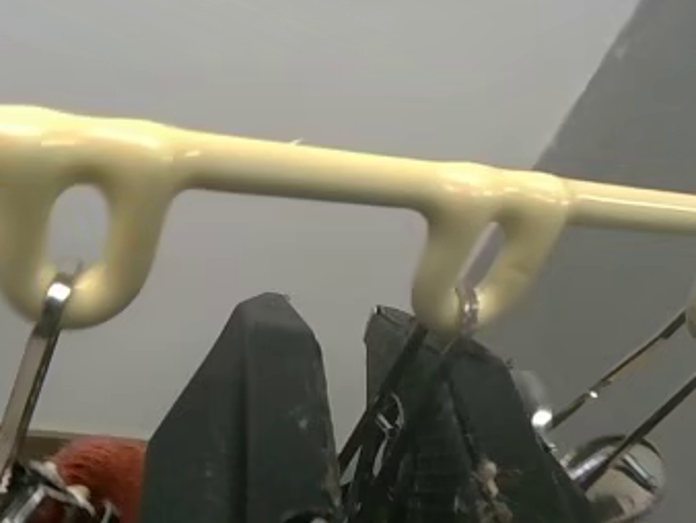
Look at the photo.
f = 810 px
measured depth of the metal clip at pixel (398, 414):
3.2 in
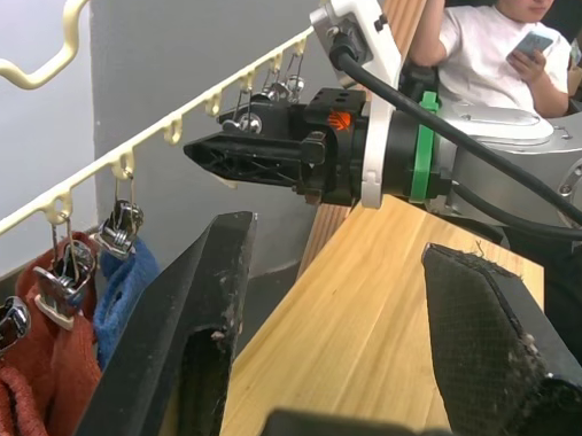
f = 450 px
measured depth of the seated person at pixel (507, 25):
40.8 in
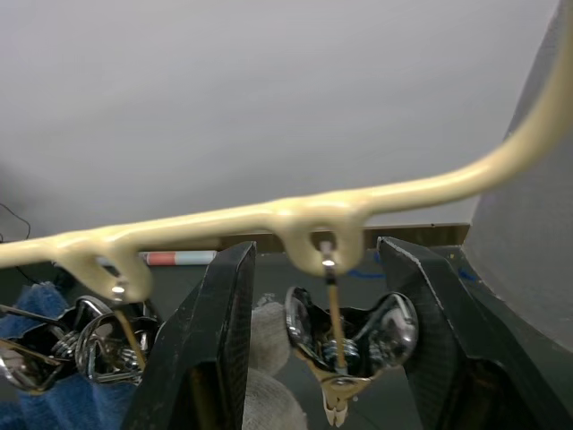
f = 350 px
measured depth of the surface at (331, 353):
3.2 in
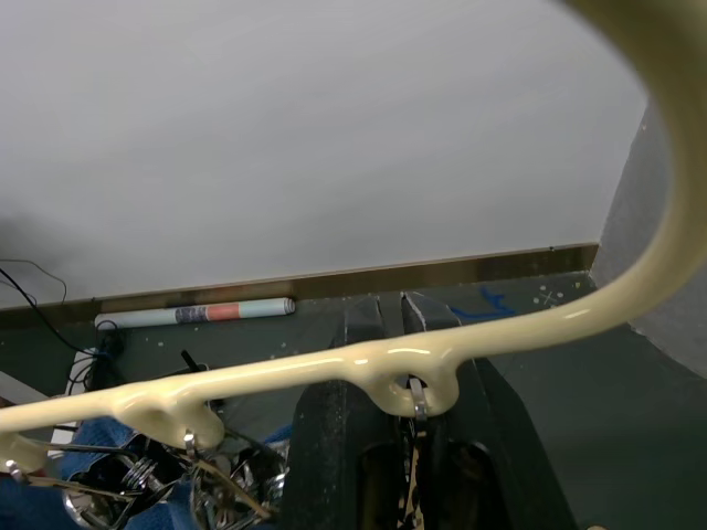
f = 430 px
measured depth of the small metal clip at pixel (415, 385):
2.5 in
